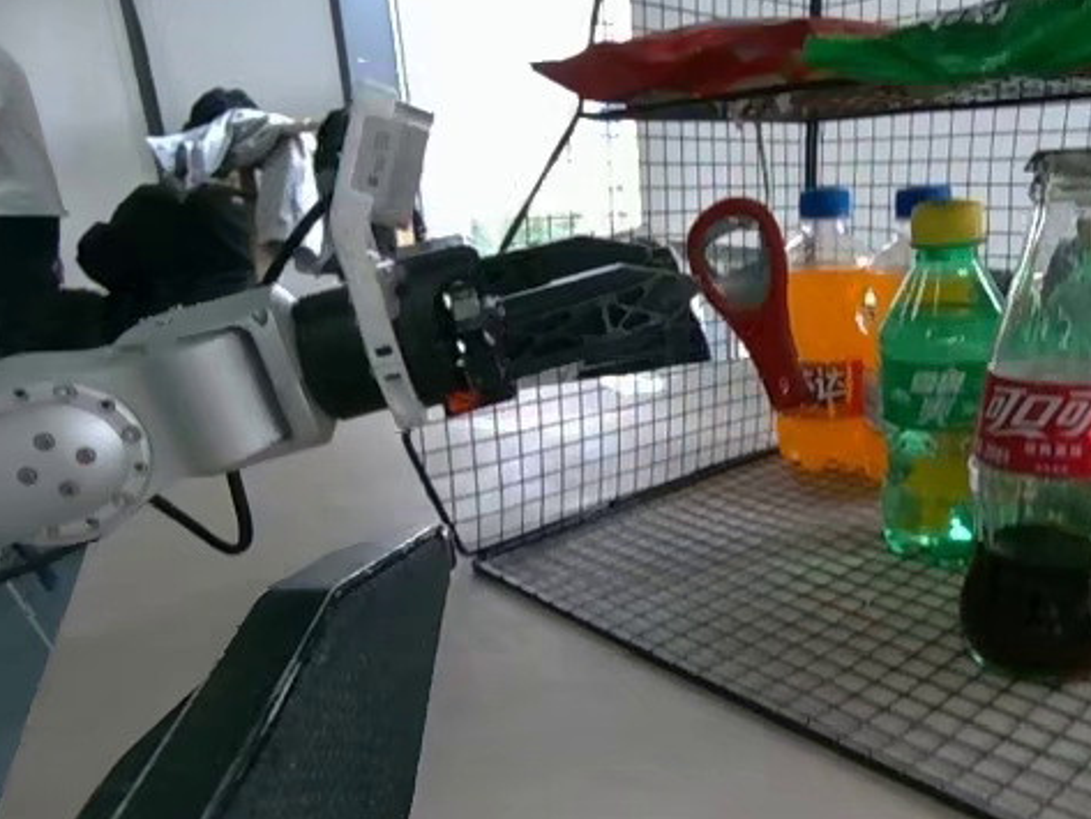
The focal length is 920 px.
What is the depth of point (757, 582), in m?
0.403
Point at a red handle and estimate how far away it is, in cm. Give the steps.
Location: (764, 328)
Opposite edges: (726, 202), (762, 380)
Size in pixels = √((762 - 726)² + (380 - 202)²) = 182 px
True size ≈ 7.5 cm
Depth = focal length × true size / size in pixels = 920 × 7.5 / 182 = 37.9 cm
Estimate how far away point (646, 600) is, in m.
0.389
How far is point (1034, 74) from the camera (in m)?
0.264
